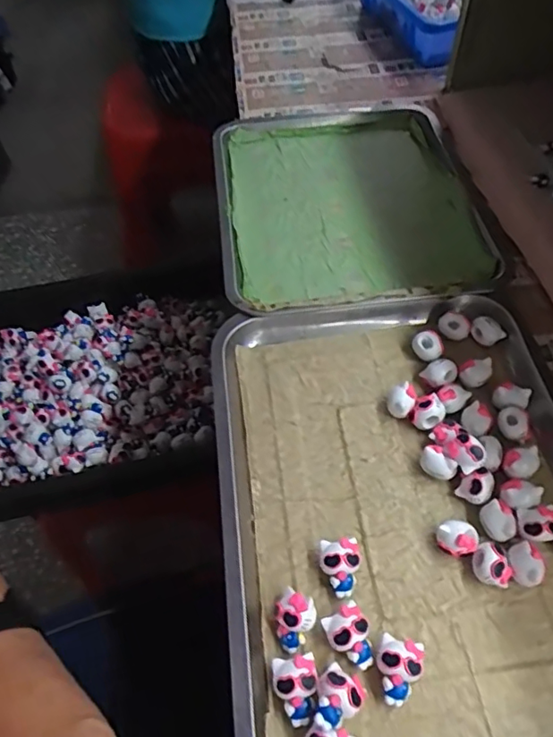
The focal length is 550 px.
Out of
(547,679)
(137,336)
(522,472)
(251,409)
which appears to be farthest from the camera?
(137,336)

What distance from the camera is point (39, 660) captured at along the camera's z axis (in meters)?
0.295

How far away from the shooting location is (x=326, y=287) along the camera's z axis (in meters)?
0.501

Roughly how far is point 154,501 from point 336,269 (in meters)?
0.390

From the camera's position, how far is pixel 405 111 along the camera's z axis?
2.130 feet

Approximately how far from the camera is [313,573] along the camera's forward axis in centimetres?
35.9

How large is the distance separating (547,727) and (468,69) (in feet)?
2.227

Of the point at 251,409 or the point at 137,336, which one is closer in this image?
the point at 251,409

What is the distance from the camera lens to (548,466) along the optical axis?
15.26 inches

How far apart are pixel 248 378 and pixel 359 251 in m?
0.183

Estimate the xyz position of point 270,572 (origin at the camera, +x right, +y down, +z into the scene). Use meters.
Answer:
(-0.004, 0.136, 0.362)

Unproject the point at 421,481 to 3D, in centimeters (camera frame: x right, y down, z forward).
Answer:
(10.4, 8.1, 39.2)

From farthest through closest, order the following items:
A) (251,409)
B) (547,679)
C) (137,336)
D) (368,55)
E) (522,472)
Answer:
1. (368,55)
2. (137,336)
3. (251,409)
4. (522,472)
5. (547,679)

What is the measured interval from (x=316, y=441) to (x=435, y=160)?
0.376m

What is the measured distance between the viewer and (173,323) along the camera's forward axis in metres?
0.738

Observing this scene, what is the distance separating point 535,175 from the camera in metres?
0.558

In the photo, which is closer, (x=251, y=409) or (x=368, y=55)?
(x=251, y=409)

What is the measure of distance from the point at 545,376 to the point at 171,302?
517 mm

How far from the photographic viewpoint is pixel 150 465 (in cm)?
58.6

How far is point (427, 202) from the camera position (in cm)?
57.0

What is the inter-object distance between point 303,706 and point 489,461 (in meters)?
0.199

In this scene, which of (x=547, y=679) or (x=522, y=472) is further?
(x=522, y=472)

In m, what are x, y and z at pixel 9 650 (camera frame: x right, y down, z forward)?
(-0.145, 0.153, 0.295)
